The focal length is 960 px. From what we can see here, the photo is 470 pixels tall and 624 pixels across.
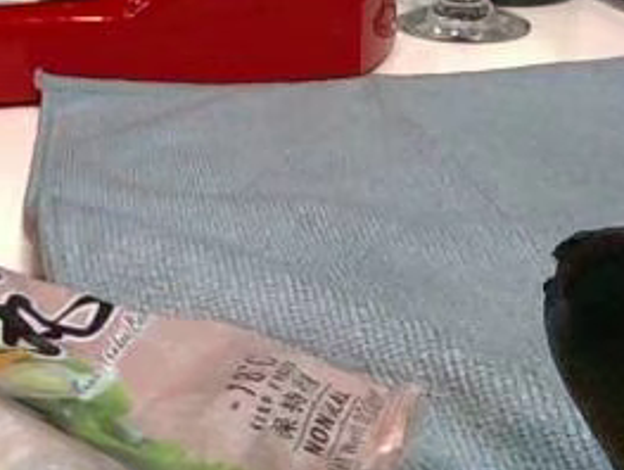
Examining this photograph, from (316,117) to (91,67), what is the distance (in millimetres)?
95

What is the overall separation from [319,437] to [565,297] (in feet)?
0.249

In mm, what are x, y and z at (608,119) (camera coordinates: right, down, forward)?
(104, -42, 359)

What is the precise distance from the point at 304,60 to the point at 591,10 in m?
0.197

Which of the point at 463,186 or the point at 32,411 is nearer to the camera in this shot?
the point at 32,411

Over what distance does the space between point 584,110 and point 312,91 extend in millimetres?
103

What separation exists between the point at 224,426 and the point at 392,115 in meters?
0.216

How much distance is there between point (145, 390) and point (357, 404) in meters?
0.039

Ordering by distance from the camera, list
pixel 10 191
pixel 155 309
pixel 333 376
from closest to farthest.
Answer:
pixel 333 376 → pixel 155 309 → pixel 10 191

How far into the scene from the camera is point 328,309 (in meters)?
0.234

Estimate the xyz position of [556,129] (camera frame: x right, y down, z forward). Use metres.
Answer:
(0.085, -0.038, 0.351)

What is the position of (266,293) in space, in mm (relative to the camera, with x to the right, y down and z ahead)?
(-12, 14, 241)

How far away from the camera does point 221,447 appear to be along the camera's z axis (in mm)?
164

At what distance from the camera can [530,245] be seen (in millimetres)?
267

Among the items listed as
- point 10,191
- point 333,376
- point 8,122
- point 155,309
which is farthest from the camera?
point 8,122

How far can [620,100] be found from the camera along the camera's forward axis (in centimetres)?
37.9

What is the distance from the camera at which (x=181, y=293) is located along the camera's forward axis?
0.240 metres

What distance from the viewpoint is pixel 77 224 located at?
276 millimetres

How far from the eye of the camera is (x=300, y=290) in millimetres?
242

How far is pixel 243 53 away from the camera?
0.391 m

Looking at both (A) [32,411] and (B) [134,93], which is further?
(B) [134,93]

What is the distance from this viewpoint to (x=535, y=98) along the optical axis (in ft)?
1.255
